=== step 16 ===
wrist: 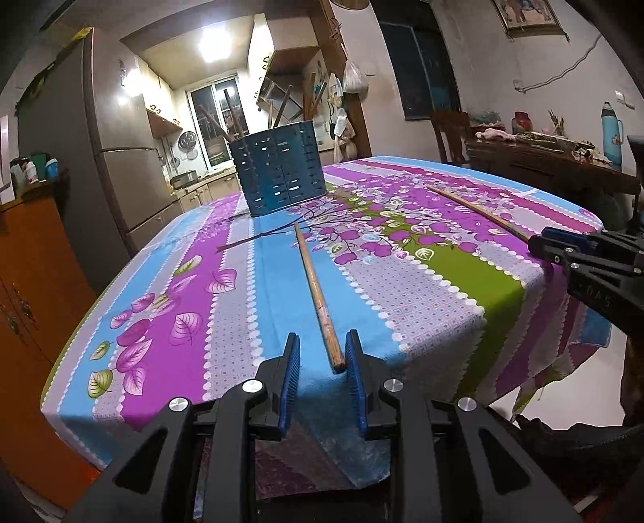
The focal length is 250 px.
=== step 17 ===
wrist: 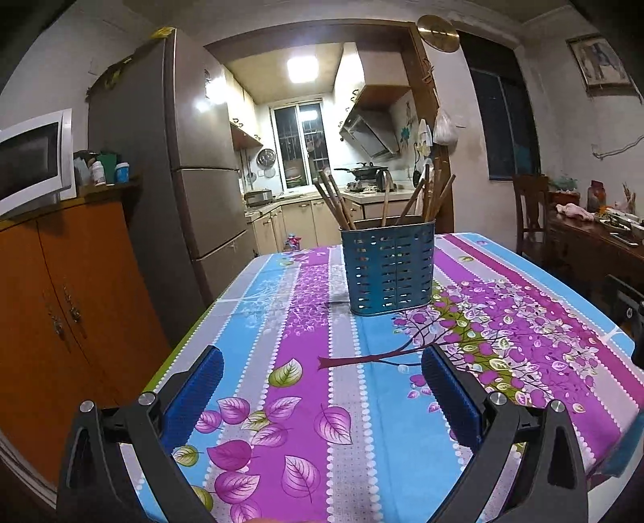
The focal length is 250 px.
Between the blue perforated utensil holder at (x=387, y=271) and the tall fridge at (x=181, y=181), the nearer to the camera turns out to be the blue perforated utensil holder.
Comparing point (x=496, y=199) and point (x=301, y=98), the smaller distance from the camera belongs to point (x=496, y=199).
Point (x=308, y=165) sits 3.444 m from the camera.
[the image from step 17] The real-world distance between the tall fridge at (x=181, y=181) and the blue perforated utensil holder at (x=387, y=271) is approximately 0.799 m.
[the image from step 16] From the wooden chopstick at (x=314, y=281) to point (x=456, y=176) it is 0.404 m.
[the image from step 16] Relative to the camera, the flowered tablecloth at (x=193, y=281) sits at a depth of 0.253 m.
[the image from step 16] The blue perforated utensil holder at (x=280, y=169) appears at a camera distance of 0.388 m.
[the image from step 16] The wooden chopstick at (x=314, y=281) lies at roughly 0.193 m from the camera.
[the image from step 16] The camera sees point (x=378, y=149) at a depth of 1.553 m.
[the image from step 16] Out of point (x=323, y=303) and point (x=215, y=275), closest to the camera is point (x=323, y=303).
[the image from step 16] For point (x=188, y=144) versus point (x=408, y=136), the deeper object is point (x=188, y=144).
